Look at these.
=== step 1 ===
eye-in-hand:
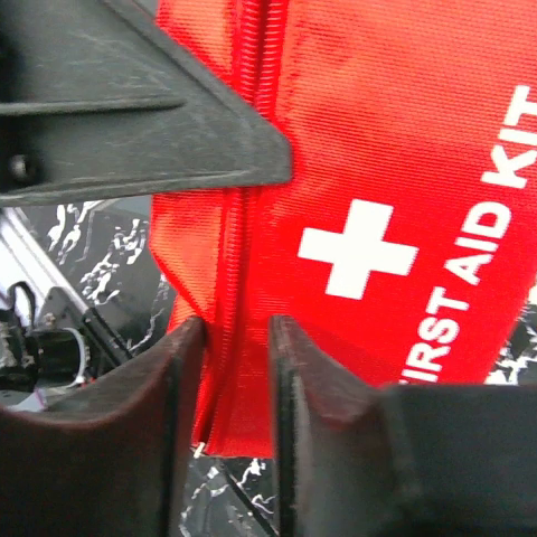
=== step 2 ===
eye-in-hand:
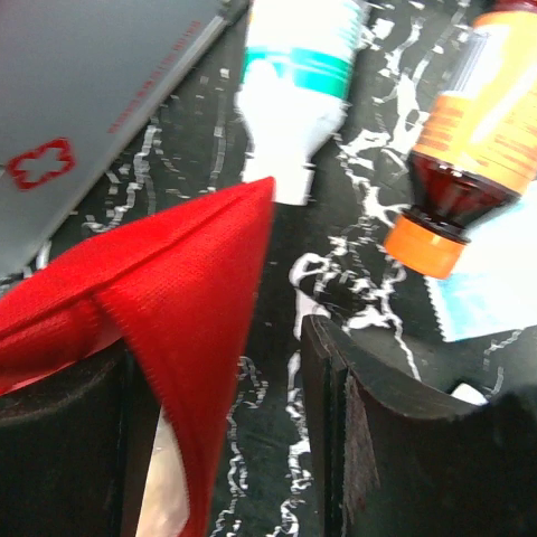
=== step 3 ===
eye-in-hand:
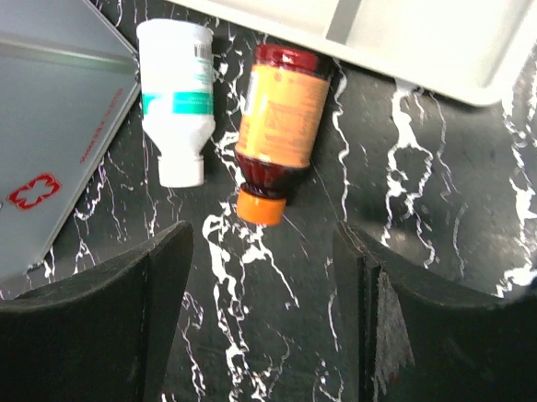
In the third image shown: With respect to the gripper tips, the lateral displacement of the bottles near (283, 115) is 1.0 cm right.
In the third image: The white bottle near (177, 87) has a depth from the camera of 21.4 cm.
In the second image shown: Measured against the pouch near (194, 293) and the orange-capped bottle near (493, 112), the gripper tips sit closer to the pouch.
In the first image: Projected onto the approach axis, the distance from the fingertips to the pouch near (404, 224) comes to 1.4 cm.
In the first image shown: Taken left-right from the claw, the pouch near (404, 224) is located 5.3 cm right.
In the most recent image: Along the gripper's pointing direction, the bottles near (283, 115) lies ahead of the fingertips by 6.6 cm.
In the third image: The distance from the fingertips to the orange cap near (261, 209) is 6.2 cm.
